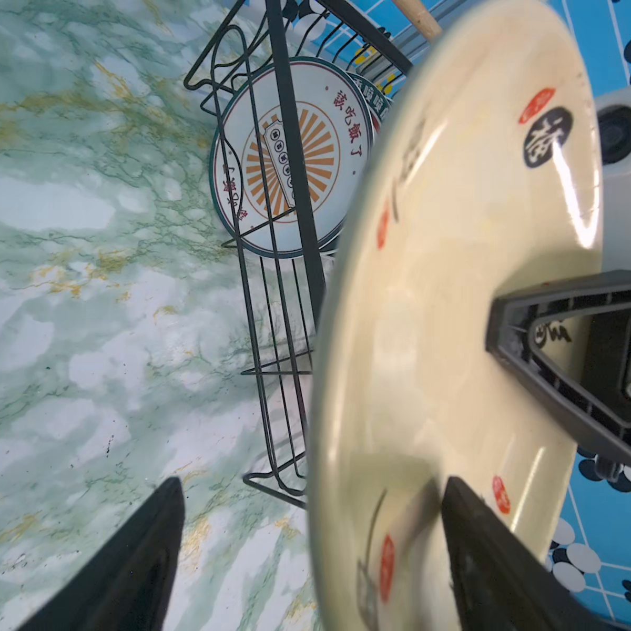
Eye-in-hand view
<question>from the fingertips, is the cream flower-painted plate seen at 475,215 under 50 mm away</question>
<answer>no</answer>
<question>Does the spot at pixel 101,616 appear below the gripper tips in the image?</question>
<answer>yes</answer>
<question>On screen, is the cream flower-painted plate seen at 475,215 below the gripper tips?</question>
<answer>no</answer>
